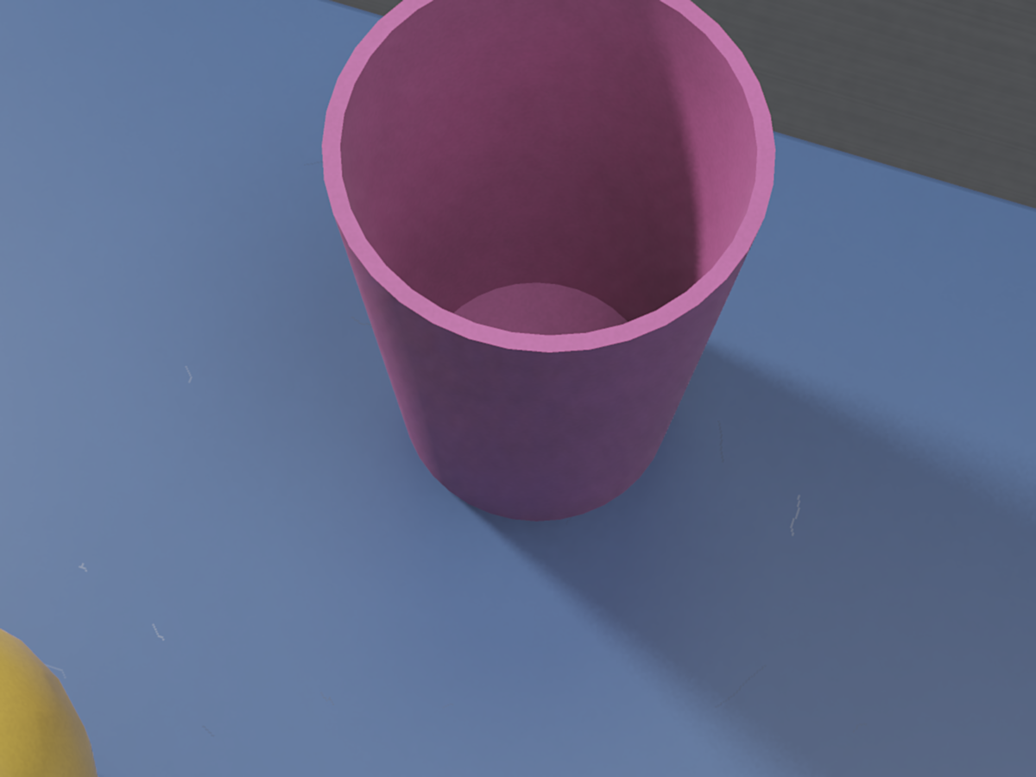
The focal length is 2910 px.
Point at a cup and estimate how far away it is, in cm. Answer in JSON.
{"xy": [545, 230], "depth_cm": 57.1}
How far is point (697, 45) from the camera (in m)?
0.503
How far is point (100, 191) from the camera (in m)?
0.599
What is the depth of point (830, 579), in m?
0.566
